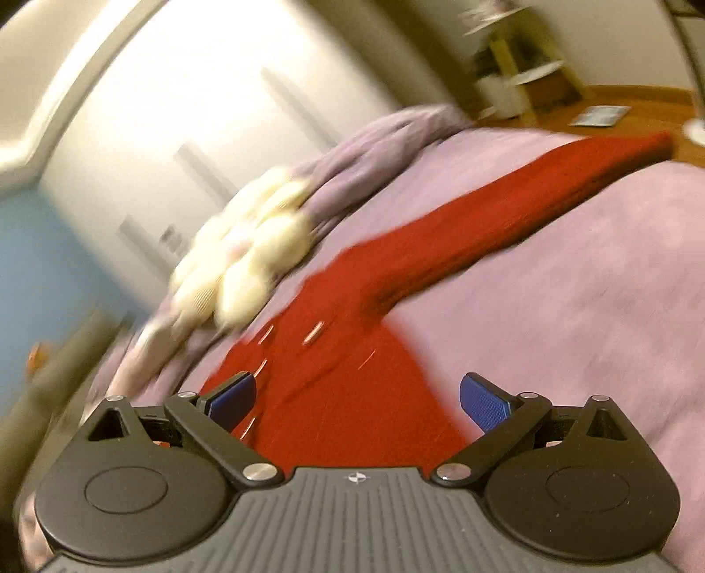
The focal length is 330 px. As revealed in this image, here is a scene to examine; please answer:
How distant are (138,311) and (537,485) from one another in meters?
2.807

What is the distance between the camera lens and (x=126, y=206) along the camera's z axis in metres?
2.032

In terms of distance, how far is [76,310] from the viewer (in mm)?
1618

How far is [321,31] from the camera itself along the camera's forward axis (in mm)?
1643

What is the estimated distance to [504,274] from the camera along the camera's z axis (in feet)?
0.986

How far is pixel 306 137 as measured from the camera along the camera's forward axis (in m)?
1.995

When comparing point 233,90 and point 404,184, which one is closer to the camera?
point 404,184

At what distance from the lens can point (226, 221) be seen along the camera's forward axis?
992 millimetres

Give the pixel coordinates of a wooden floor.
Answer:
(638, 102)

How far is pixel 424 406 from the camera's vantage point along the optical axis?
9.59 inches

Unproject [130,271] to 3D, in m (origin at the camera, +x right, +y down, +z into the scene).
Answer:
(-1.898, -0.216, 2.266)

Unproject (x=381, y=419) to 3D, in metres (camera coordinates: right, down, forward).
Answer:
(0.020, 0.101, 0.258)

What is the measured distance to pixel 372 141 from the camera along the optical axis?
77.8cm

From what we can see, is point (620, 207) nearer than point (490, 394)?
No

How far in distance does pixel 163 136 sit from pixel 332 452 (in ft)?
8.113

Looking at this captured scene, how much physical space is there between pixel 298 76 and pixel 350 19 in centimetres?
163.7

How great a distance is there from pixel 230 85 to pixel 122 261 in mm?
1650

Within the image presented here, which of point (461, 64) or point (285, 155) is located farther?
point (461, 64)
